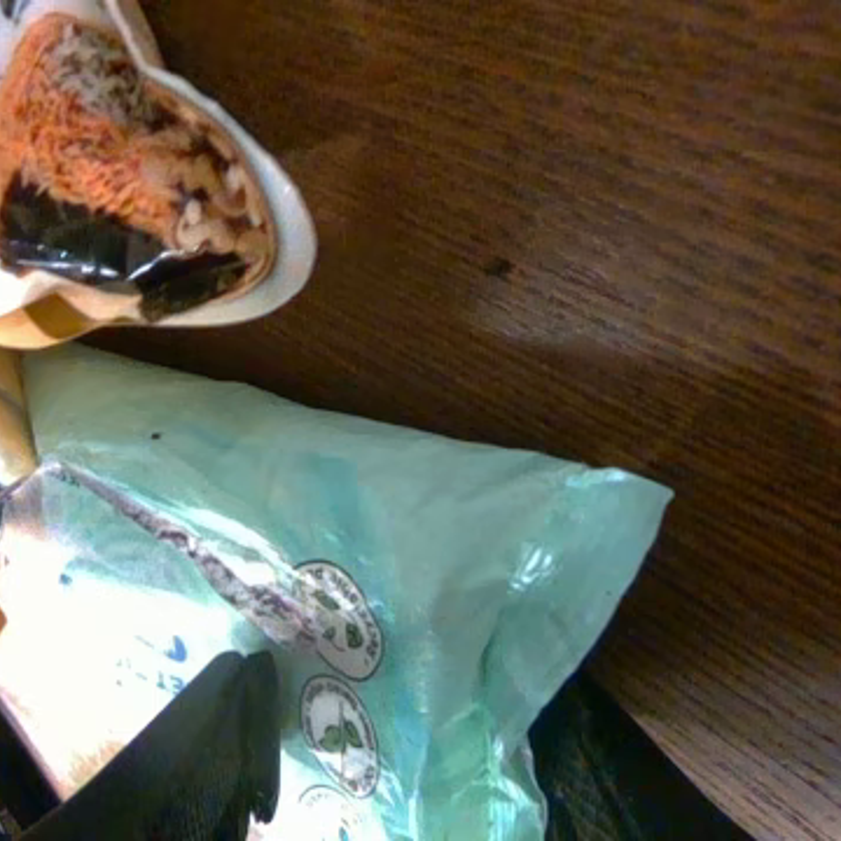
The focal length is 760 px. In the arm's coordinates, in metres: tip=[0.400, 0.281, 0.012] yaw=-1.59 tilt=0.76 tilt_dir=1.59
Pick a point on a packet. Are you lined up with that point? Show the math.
Packet: at (237, 522)
Going straight down, the gripper lands at: (386, 696)
Offset right in the picture ≈ -0.017 m
Offset up in the picture ≈ 0.022 m
Picture right, in the arm's axes = (cos(yaw), sin(yaw)) = (cos(-1.59), sin(-1.59)) = (-0.019, -1.000)
Picture up, in the arm's axes = (-sin(yaw), cos(yaw)) = (1.000, -0.019)
Move = offset right * picture right + offset up * picture up = -0.017 * (-0.019, -1.000) + 0.022 * (1.000, -0.019) = (0.022, 0.017) m
New position = tip + move = (0.400, 0.281) + (0.022, 0.017) = (0.422, 0.298) m
Distance to move = sqrt(0.022^2 + 0.017^2) = 0.028 m
Lined up (within 0.02 m)? 0.028 >= 0.02, so no
